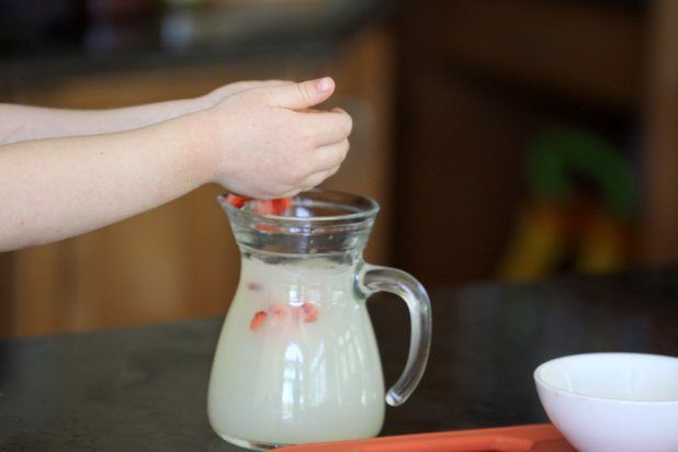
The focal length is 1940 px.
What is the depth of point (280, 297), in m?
1.16
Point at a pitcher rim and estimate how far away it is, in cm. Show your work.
Pixel: (324, 218)
Opposite edges: (223, 207), (380, 207)
Size in pixels = 380 − 223 = 157 px
Actual size ≈ 9.6 cm
Depth = focal length × actual size / size in pixels = 1940 × 9.6 / 157 = 118.6 cm
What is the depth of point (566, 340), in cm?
142.0
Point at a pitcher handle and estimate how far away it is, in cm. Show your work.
Pixel: (417, 321)
Opposite edges: (393, 269), (416, 386)
Size in pixels = √((416 − 393)² + (386 − 269)²) = 119 px
Actual size ≈ 7.3 cm
Depth = focal length × actual size / size in pixels = 1940 × 7.3 / 119 = 119.0 cm
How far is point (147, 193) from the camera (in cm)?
115.7
